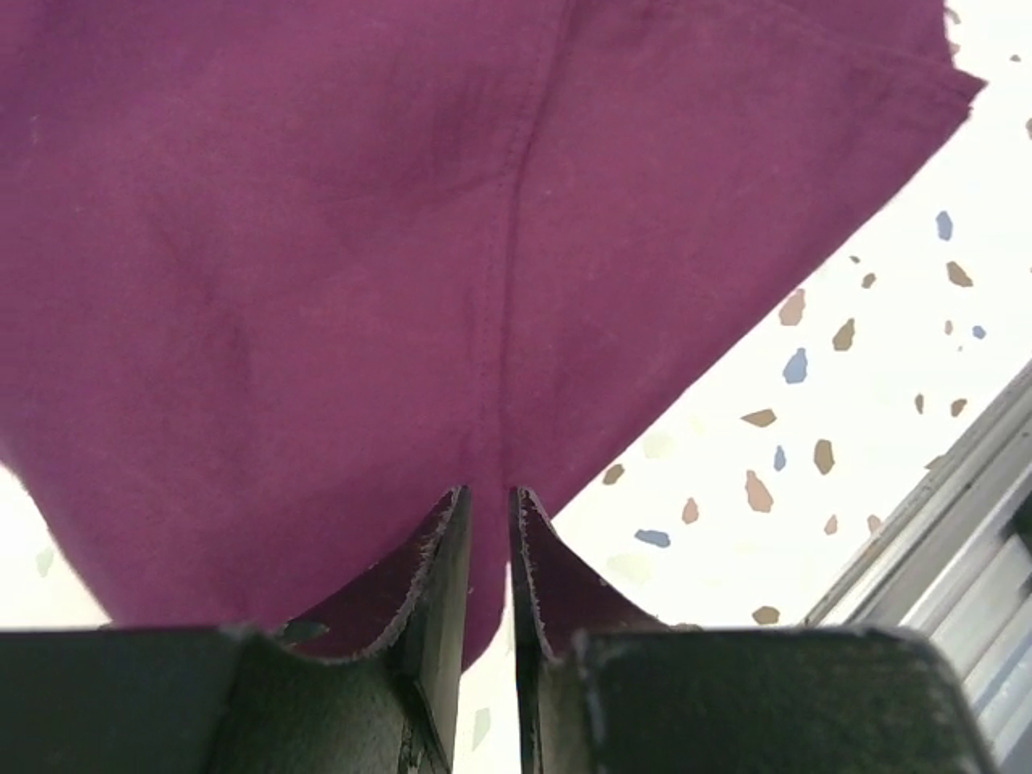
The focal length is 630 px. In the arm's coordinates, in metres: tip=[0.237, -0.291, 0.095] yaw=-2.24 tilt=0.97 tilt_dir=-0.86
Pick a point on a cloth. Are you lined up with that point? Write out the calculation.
Cloth: pixel (352, 258)
Spot straight below the gripper: (459, 487)
Offset right in the image ~ -0.033 m
Offset up in the image ~ 0.066 m
Image right, in the arm's axes = (cos(yaw), sin(yaw)) = (cos(-2.24), sin(-2.24)) = (-0.620, -0.784)
Image up, in the arm's axes = (-sin(yaw), cos(yaw)) = (0.784, -0.620)
Move = offset right * image right + offset up * image up = -0.033 * (-0.620, -0.784) + 0.066 * (0.784, -0.620) = (0.072, -0.015) m
New position = tip + move = (0.237, -0.291) + (0.072, -0.015) = (0.309, -0.306) m
Length of the move = sqrt(0.072**2 + (-0.015)**2) = 0.074 m
Lined up (within 0.02 m)? 0.074 >= 0.02, so no
